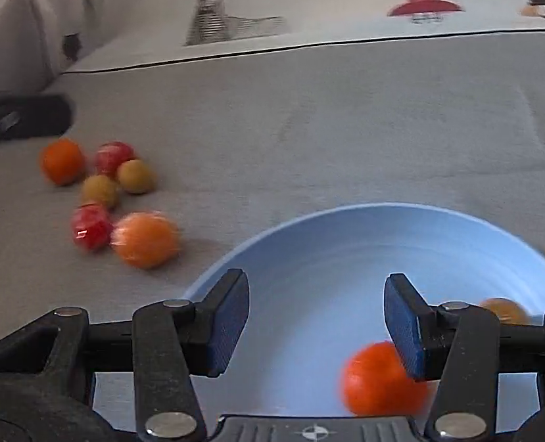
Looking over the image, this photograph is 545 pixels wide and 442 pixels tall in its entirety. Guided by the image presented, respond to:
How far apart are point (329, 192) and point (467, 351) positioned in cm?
24.9

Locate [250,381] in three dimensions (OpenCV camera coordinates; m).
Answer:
(-0.012, 0.080, 0.234)

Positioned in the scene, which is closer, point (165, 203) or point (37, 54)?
point (165, 203)

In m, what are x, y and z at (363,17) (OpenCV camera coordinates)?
(0.098, -0.223, 0.501)

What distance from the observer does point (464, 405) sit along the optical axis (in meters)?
0.063

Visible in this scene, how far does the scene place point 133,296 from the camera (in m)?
0.294

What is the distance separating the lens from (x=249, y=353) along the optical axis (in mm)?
245

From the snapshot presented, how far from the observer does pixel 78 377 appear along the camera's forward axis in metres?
0.074

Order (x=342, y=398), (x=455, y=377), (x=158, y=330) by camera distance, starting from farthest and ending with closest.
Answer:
(x=342, y=398) → (x=158, y=330) → (x=455, y=377)

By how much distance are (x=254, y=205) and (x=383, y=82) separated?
17.0 centimetres

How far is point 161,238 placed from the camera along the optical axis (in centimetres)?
29.9

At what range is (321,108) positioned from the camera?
397 millimetres

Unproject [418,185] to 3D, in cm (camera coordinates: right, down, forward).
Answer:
(9.4, -2.2, 30.9)

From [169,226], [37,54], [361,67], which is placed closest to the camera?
[169,226]

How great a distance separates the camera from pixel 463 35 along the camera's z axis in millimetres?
434

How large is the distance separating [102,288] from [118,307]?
0.023 meters

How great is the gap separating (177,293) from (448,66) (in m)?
0.300

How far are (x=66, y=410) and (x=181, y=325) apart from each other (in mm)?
47

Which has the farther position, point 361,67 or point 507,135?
point 361,67

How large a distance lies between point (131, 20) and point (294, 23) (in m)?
0.237

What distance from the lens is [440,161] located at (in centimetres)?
31.8

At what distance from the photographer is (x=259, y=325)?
255 mm

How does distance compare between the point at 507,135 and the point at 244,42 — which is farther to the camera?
the point at 244,42
